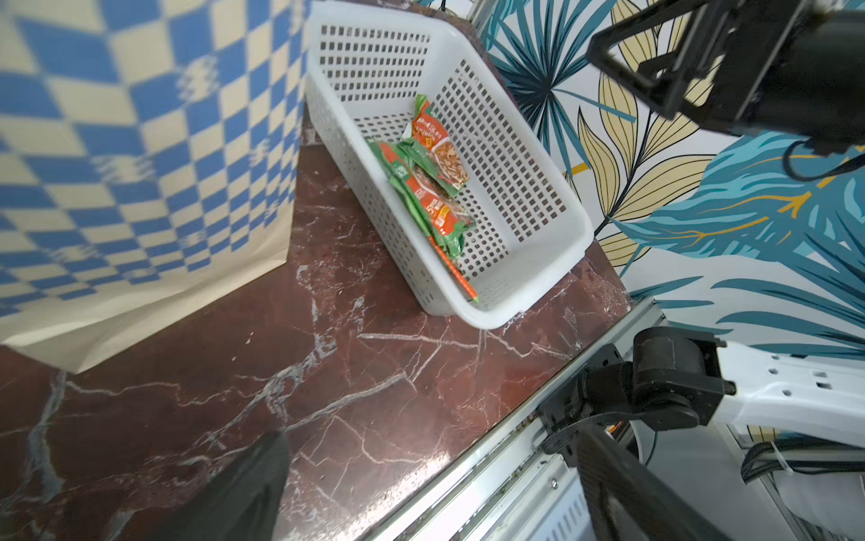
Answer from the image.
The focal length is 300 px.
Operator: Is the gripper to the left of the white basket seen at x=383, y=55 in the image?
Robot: no
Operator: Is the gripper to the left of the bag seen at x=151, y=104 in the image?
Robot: no
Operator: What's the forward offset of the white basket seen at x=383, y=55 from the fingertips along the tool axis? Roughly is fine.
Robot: I'd say 39 cm.
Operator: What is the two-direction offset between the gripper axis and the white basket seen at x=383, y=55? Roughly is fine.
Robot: Go 6 cm left and 14 cm up.
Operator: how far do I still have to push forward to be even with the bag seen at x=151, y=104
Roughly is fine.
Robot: 3 cm.
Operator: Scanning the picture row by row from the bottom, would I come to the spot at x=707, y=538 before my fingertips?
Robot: Yes.
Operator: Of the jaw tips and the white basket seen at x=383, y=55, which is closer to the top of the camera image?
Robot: The white basket seen at x=383, y=55 is closer to the top edge than the jaw tips.
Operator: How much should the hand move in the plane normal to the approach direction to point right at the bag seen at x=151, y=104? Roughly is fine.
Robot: You'd move 8 cm left and 9 cm up.
